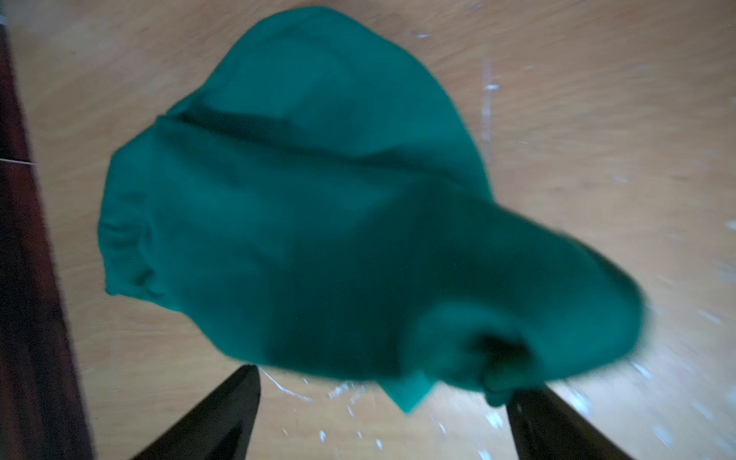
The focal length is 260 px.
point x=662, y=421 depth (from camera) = 13.8 cm
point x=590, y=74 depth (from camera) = 13.7 cm
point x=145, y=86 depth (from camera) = 22.0 cm
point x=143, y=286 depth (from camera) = 21.2 cm
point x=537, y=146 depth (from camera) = 14.6 cm
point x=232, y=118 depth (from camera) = 18.6 cm
